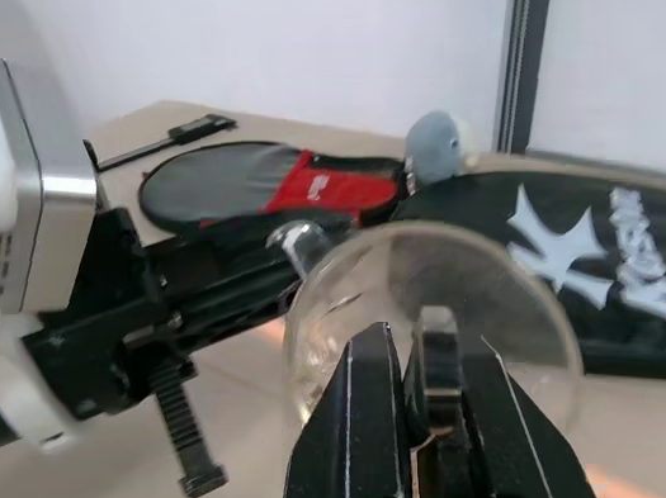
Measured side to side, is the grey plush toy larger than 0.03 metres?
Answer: yes
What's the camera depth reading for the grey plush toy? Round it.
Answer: approx. 0.45 metres
